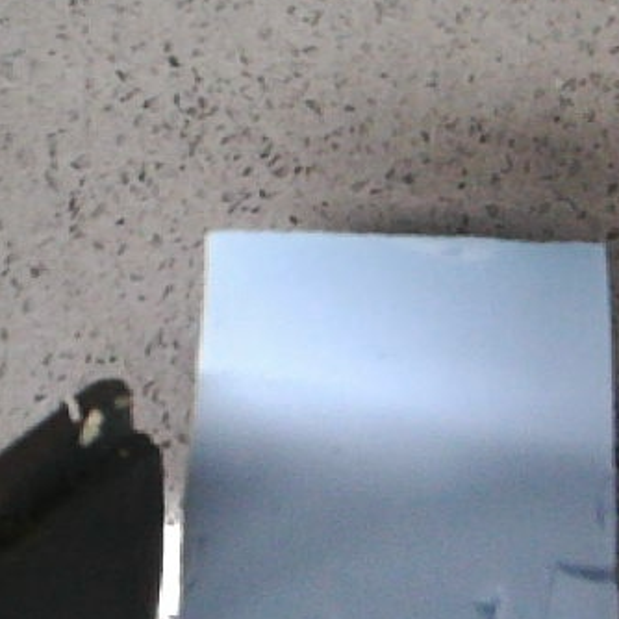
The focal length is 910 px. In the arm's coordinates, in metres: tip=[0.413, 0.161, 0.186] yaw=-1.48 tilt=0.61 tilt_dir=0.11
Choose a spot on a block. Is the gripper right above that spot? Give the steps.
Block: at (406, 436)
Spot straight below the gripper: (459, 438)
Gap right in the image: about -0.008 m
Gap up in the image: about 0.001 m
Image right, in the arm's axes = (cos(yaw), sin(yaw)) = (cos(-1.48), sin(-1.48)) = (0.091, -0.996)
Image up, in the arm's axes = (-sin(yaw), cos(yaw)) = (0.996, 0.091)
Move = gap right * image right + gap up * image up = -0.008 * (0.091, -0.996) + 0.001 * (0.996, 0.091) = (0.000, 0.008) m
New position = tip + move = (0.413, 0.161) + (0.000, 0.008) = (0.413, 0.169) m
Length of the move = sqrt(0.000^2 + 0.008^2) = 0.008 m
Lined up (within 0.02 m)? 0.008 < 0.02, so yes
